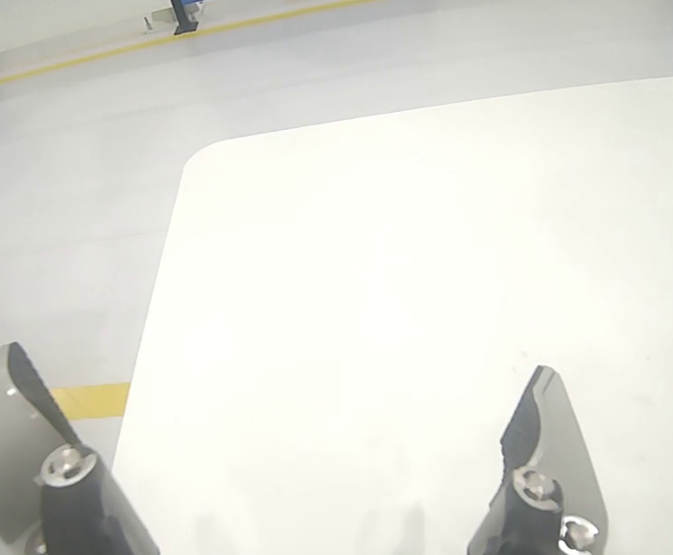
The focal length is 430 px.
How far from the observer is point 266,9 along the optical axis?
9.486 ft

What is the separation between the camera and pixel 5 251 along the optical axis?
1.622 meters

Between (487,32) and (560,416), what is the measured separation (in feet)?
8.469

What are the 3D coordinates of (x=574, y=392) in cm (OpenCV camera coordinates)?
(16.0, 7.6, 28.8)

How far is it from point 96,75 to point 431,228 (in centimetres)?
298.4

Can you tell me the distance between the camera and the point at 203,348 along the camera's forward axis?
0.347 meters

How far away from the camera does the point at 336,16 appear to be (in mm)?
2680

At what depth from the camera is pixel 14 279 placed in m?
1.499

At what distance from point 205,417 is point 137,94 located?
8.376 ft

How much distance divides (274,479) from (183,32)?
3.299 metres

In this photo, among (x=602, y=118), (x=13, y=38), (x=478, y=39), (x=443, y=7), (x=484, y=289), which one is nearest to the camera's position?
(x=484, y=289)

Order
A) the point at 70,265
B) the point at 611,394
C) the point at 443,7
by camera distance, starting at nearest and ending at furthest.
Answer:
the point at 611,394 → the point at 70,265 → the point at 443,7

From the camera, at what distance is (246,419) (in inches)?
11.78

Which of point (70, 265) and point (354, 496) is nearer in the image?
point (354, 496)

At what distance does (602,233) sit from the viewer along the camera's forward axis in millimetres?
386

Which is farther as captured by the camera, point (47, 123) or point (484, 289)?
point (47, 123)

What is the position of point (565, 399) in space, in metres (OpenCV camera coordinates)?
(0.055, 0.029, 0.102)

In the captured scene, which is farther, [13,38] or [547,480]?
[13,38]

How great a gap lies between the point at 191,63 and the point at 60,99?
79.9 cm

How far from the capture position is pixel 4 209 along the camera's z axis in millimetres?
1833

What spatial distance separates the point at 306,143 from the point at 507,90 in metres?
1.648

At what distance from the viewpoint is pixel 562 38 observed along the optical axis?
2.156m

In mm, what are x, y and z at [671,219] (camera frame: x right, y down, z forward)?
(287, -49, 389)
